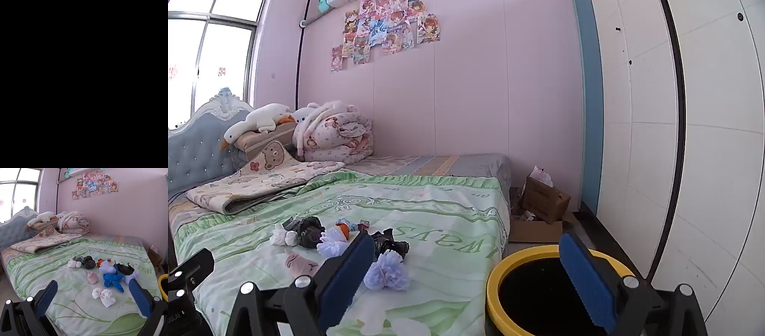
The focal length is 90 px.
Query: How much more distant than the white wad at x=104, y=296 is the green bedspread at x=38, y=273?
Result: ~18.2 centimeters.
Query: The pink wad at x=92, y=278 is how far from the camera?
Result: ~34.5 centimeters.
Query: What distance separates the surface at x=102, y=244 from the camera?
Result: ~101.1 centimeters.
